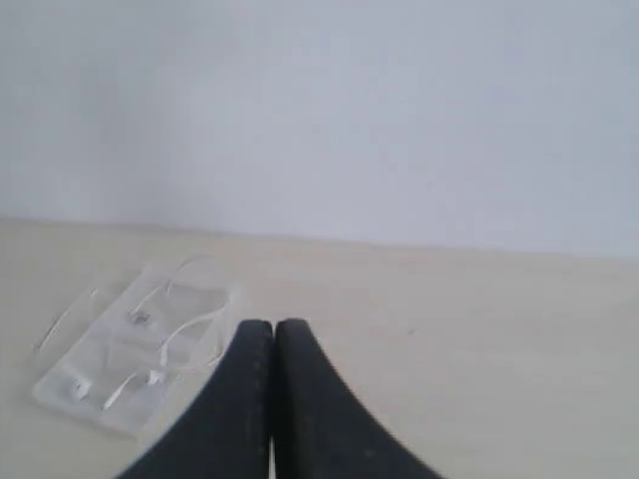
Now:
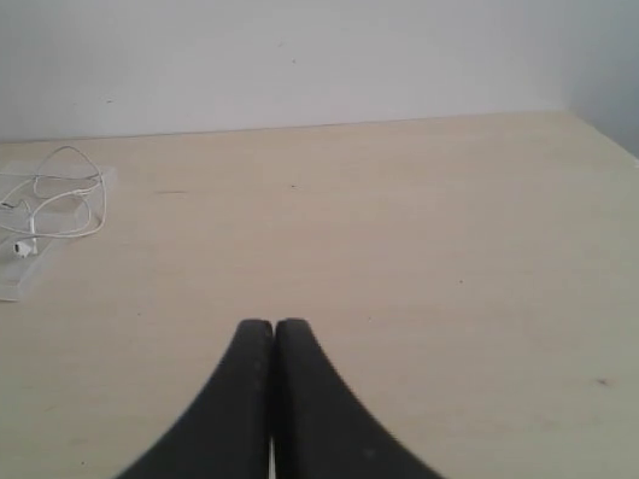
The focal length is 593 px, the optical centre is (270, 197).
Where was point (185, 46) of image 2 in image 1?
[320, 175]
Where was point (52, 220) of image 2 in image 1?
[181, 344]
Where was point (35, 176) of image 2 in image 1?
[168, 286]
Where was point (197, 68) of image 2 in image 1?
[329, 194]
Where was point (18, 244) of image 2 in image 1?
[151, 373]
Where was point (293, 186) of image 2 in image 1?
[413, 339]
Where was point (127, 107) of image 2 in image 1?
[257, 221]
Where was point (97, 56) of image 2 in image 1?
[237, 174]
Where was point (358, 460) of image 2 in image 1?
on the gripper
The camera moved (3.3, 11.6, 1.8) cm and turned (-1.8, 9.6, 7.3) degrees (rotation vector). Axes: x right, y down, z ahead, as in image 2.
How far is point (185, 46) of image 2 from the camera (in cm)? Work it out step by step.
Match in image 1: (320, 175)
Lens distortion: small
Without the rotation = (320, 175) rotated by (1.8, -9.6, -7.3) degrees = (216, 156)
Shift in y = 156 − 46 = 110 px
Pixels from centre = 156 − 197 = -41 px
Depth = (focal length × move down − pixels from centre × move ahead) ÷ shift = (593 × 11.6 − (-41) × 1.8) ÷ 110 = (6878.8 − (-73.8)) ÷ 110 = 6952.6 ÷ 110 = 63.2 cm
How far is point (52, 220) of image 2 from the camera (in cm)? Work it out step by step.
Match in image 1: (181, 344)
Lens distortion: small
Without the rotation = (181, 344) rotated by (1.8, -9.6, -7.3) degrees = (96, 346)
Shift in y = 346 − 220 = 126 px
Pixels from centre = 346 − 197 = 149 px
Depth = (focal length × move down − pixels from centre × move ahead) ÷ shift = (593 × 11.6 − 149 × 1.8) ÷ 126 = (6878.8 − 268.2) ÷ 126 = 6610.6 ÷ 126 = 52.5 cm
